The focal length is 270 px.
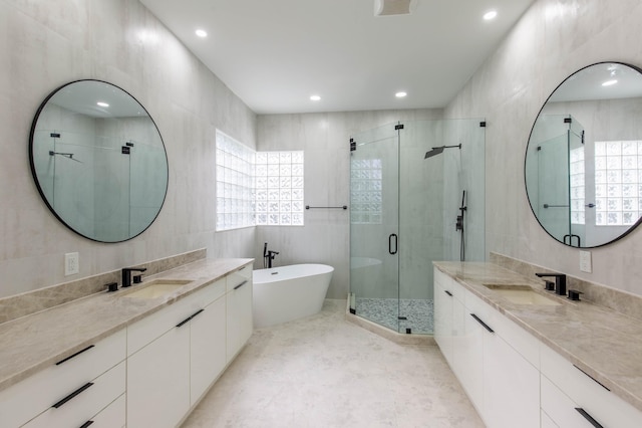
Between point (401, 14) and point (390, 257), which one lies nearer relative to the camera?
point (401, 14)

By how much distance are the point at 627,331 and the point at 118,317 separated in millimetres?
2135

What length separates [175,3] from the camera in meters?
1.94

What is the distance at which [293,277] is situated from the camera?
140 inches

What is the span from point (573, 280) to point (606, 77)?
3.54 feet

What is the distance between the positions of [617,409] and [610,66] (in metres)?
1.51

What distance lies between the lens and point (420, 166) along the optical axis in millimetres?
3531

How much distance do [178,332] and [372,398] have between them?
141 centimetres

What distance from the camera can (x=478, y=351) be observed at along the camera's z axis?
1665 millimetres

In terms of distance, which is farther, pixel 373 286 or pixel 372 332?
pixel 373 286

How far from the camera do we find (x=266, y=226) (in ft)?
14.1

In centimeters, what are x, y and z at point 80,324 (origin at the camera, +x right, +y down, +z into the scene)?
(-101, 46, 115)

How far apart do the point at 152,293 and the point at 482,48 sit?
3360 mm

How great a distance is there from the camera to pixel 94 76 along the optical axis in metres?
1.59

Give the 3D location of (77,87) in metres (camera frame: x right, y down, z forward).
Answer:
(-1.32, -0.68, 1.48)

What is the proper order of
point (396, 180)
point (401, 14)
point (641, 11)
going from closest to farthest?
point (641, 11) → point (401, 14) → point (396, 180)

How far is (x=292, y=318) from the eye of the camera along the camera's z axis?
3.36 meters

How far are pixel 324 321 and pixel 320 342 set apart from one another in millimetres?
549

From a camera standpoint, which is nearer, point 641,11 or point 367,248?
point 641,11

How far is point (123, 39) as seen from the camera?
178 centimetres

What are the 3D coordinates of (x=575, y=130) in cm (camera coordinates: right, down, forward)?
(147, -49, 158)

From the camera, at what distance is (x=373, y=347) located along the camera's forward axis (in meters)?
2.69

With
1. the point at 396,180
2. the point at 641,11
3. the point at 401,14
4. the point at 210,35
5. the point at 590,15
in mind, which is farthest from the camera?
the point at 396,180
